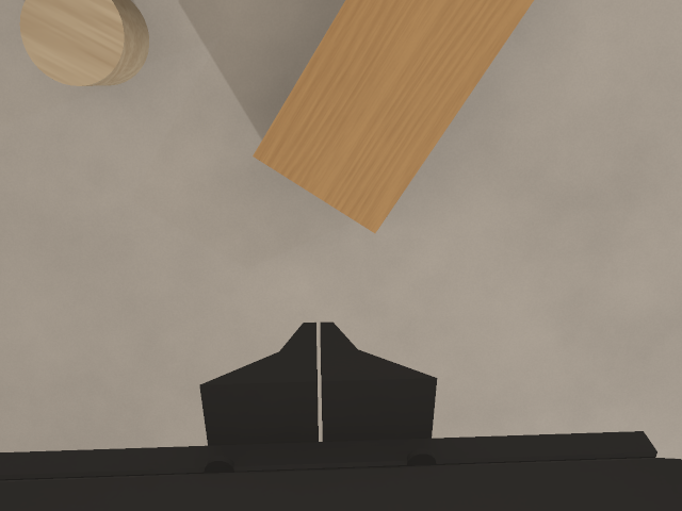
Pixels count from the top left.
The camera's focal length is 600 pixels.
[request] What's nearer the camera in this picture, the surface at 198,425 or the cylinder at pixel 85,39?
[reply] The cylinder at pixel 85,39 is the nearer one.
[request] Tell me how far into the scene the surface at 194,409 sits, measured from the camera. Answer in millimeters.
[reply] Its depth is about 283 millimeters.
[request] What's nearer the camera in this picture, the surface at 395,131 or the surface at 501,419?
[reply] the surface at 395,131
